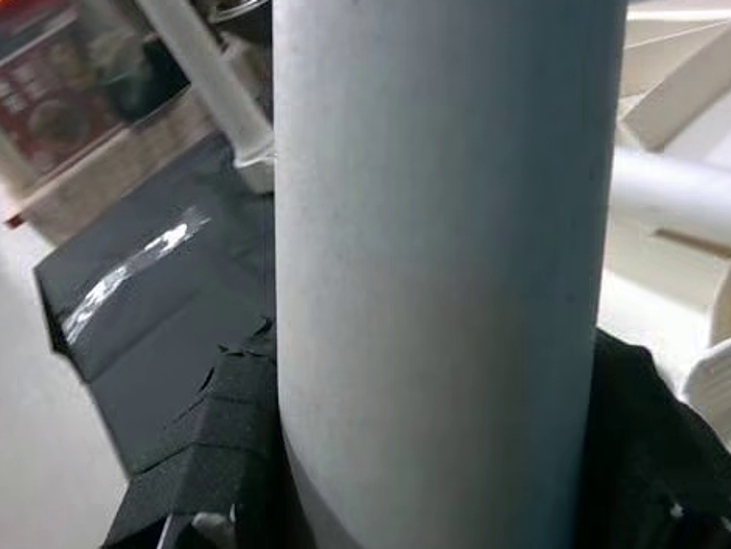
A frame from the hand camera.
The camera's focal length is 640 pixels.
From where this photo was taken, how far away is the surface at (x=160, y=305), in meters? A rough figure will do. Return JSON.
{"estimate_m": 0.53}

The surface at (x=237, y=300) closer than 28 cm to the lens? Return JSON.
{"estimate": false}

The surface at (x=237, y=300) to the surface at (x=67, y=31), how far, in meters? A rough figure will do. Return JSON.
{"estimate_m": 0.82}

